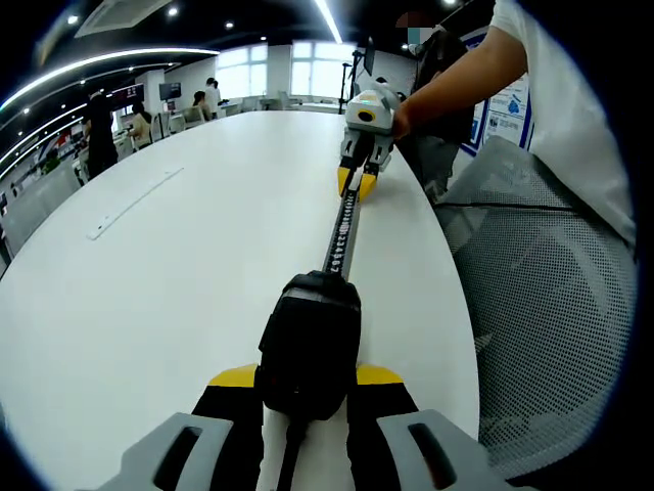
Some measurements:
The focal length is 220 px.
Looking at this photo, is point (496, 219) farther from the camera than point (429, 377)? Write 1 for yes and 0 for no.

1

Point (279, 270) is how far from the camera? Use centimeters. Digits only.

22.4

Where along the depth axis is point (199, 320), counting from the camera? Use centimeters. Digits only.

17.1

How far does the camera sit from point (270, 90)? Use centimeters. Digits only.

430.7

Next: depth of point (317, 80) minus depth of point (446, 369). Use centimeters. Digits only.

384.1

What's the spatial distance between point (446, 369) and point (429, 377)? Use centimeters. Digits only.

2.0

How distant is point (317, 80) from point (199, 320)? Use centimeters. Digits only.

587.8

